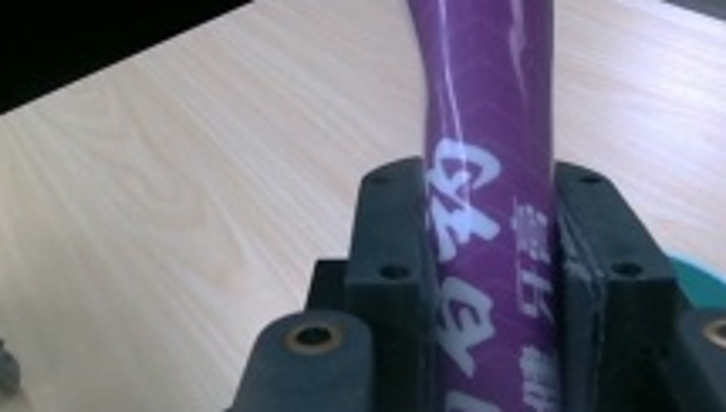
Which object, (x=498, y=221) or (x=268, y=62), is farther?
(x=268, y=62)

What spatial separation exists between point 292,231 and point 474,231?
1.038ft

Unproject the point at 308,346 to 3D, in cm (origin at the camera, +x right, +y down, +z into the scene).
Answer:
(-0.5, 1.3, 7.2)

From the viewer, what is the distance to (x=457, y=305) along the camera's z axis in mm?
85

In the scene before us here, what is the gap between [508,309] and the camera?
8.4 cm

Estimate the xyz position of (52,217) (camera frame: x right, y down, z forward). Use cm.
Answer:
(-18.6, 0.7, 45.7)

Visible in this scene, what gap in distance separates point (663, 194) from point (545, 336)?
0.305m

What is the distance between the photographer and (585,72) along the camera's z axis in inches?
17.80

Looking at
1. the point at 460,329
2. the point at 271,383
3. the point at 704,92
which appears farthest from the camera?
the point at 704,92

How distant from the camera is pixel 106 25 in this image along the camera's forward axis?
0.871 metres

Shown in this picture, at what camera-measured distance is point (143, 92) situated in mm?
552

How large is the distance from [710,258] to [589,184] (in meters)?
0.261

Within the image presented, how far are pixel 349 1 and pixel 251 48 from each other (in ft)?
0.302

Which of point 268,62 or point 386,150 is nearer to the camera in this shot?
point 386,150

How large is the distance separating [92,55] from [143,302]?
0.587 metres

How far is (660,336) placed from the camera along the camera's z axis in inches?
2.91

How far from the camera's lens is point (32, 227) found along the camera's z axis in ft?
1.489

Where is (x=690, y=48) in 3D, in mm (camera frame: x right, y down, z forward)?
(209, -100, 449)

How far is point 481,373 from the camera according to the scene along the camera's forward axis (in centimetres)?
8.2

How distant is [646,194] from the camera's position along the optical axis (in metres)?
0.362

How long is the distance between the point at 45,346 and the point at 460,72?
34.1 centimetres

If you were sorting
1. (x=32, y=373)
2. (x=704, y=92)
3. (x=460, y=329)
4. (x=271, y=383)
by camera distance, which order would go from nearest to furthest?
(x=271, y=383), (x=460, y=329), (x=32, y=373), (x=704, y=92)

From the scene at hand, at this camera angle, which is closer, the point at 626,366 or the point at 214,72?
the point at 626,366
